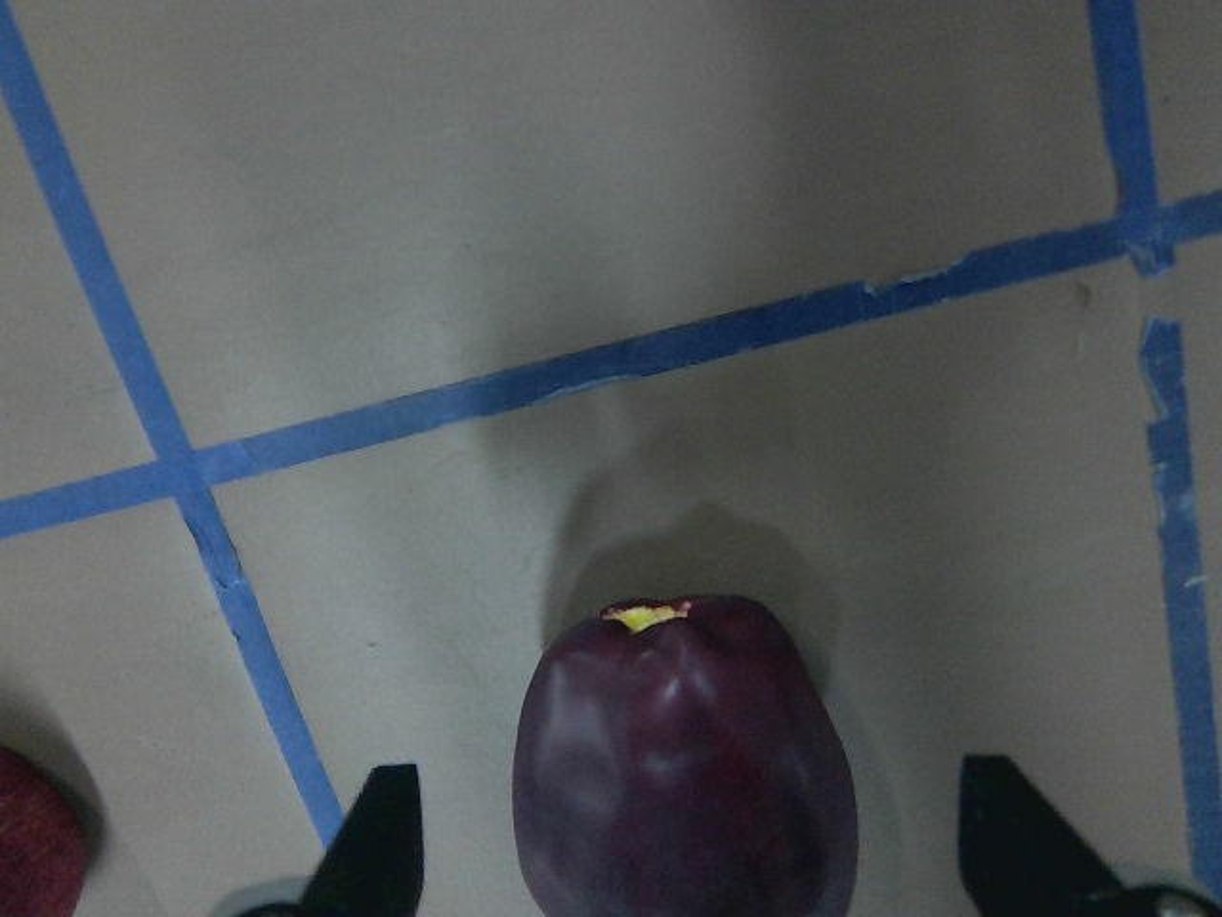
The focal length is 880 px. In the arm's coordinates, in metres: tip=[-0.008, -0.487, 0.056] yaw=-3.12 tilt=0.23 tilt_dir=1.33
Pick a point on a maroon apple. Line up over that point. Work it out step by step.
Maroon apple: pixel (686, 765)
Spot straight below the gripper: (684, 767)
Gap right in the image ≈ 0.000 m
Gap up in the image ≈ 0.000 m
Image right, in the arm's axes = (cos(yaw), sin(yaw)) = (cos(-3.12), sin(-3.12)) = (-1.000, -0.022)
Image up, in the arm's axes = (-sin(yaw), cos(yaw)) = (0.022, -1.000)
Move = gap right * image right + gap up * image up = 0.000 * (-1.000, -0.022) + 0.000 * (0.022, -1.000) = (0.000, 0.000) m
Goal = tip + move = (-0.008, -0.487) + (0.000, 0.000) = (-0.008, -0.487) m
Distance to move = sqrt(0.000^2 + 0.000^2) = 0.000 m
Lined up to begin with (within 0.02 m)? 0.000 < 0.02, so yes
